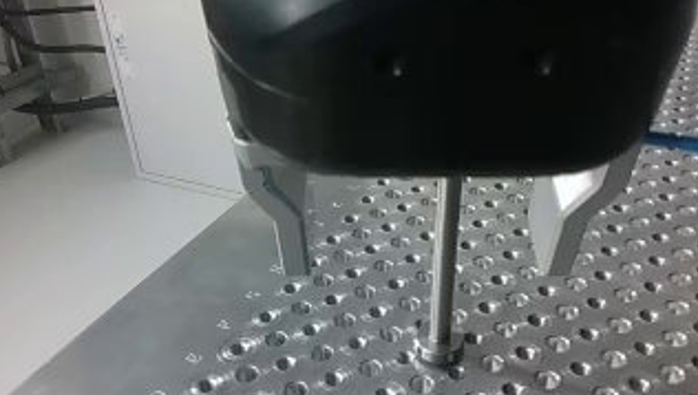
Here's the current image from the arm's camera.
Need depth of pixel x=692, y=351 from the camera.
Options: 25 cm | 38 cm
25 cm
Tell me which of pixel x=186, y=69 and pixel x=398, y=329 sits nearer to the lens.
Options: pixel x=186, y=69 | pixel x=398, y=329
pixel x=398, y=329
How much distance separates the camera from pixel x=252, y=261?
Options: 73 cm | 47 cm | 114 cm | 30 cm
30 cm
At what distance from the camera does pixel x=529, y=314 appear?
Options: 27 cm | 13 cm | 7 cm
27 cm
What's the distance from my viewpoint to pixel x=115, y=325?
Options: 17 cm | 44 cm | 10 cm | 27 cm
27 cm
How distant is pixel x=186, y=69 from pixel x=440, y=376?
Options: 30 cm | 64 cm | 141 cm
141 cm
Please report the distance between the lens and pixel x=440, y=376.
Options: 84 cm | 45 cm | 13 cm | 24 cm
24 cm
